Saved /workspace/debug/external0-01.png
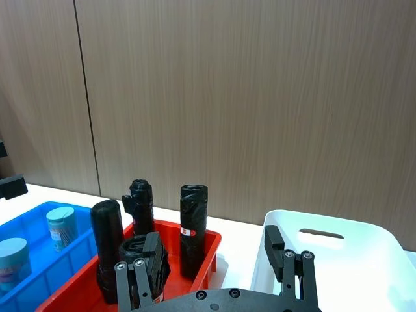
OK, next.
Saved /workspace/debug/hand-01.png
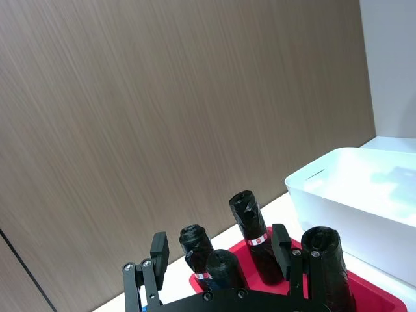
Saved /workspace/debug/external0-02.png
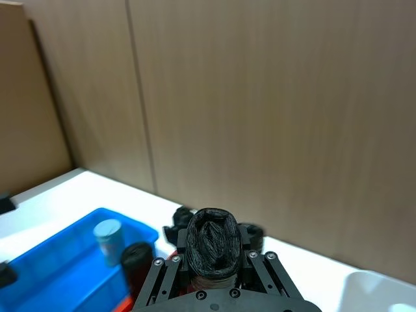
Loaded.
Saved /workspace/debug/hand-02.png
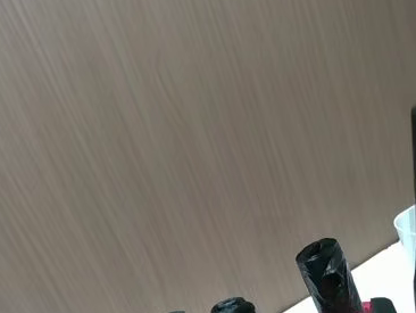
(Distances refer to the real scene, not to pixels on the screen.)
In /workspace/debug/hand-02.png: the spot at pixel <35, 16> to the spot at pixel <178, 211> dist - 26.0 cm.
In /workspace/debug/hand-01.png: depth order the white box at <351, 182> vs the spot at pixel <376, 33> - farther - The spot at pixel <376, 33>.
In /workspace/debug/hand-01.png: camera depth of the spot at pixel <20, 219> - 43.8 cm.
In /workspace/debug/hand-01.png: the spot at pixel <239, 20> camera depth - 58.1 cm.
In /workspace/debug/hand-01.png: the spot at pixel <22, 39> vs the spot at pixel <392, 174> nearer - The spot at pixel <22, 39>.
